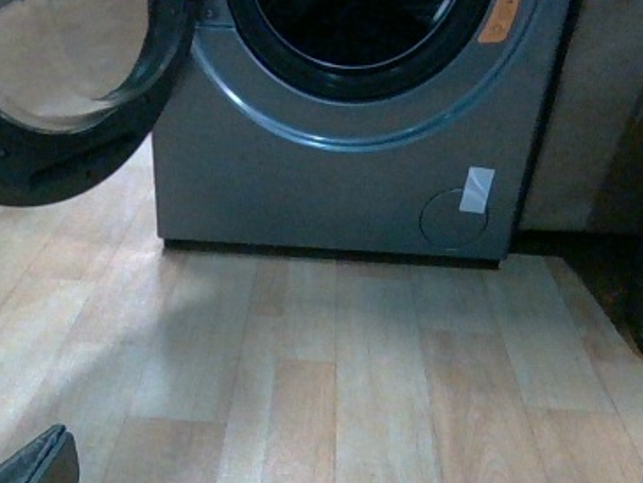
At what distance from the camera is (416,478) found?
80.4 centimetres

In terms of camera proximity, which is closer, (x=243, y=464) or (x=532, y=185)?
(x=243, y=464)

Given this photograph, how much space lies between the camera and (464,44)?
1.053 metres

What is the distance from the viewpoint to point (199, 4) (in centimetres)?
100.7

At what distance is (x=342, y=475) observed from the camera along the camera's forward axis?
0.799 m

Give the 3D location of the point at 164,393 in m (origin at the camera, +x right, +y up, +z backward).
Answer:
(-0.205, -0.199, -0.896)

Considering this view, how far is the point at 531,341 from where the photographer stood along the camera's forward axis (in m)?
1.080

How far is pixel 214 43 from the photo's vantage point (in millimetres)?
1041

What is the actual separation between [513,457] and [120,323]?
1.896ft

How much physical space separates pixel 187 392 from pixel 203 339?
0.115 metres

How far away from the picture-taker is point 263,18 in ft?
3.507

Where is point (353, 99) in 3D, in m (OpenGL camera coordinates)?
(0.047, 0.211, -1.092)

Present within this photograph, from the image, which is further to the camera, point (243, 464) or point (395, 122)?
point (395, 122)

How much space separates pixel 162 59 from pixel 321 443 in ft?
1.770

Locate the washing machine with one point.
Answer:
[326, 173]

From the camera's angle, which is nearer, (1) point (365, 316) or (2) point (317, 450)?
(2) point (317, 450)

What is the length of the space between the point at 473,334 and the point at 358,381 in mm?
225

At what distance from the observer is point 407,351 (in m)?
1.023
